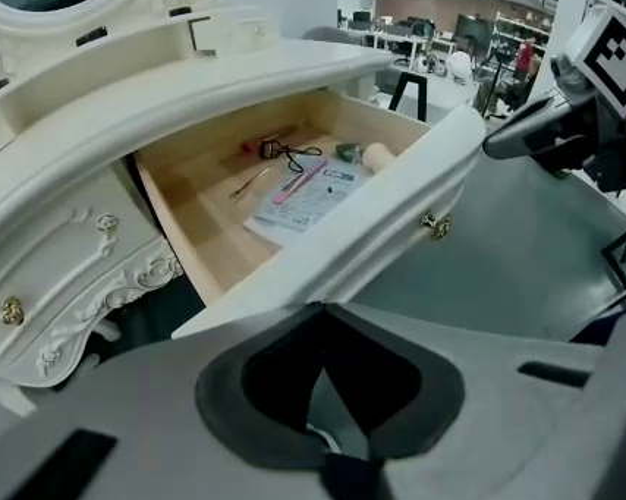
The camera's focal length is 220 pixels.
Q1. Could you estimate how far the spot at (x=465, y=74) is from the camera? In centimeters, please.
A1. 294.5 centimeters

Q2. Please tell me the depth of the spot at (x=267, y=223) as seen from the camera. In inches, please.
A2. 10.0 inches

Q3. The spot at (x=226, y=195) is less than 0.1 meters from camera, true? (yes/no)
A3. no

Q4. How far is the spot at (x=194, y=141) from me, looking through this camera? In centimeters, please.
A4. 27.4 centimeters

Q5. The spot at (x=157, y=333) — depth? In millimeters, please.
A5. 272 millimeters

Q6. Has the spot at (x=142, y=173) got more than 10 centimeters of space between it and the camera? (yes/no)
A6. yes

